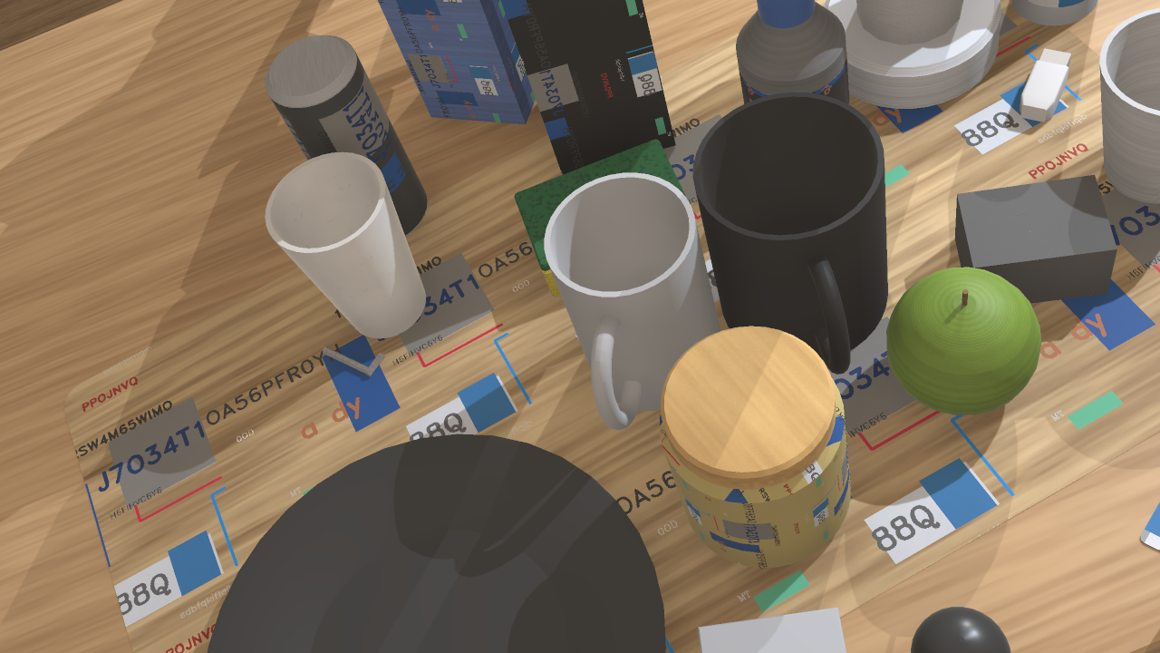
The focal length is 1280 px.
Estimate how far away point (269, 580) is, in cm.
67.1
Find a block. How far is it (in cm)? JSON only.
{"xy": [1039, 237], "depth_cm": 65.4}
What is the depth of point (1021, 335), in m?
0.61
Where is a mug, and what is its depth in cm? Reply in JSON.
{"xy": [797, 190], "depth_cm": 70.6}
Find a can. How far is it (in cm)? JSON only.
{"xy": [343, 115], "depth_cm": 70.3}
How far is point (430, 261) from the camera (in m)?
0.78
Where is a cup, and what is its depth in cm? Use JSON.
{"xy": [359, 262], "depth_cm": 68.7}
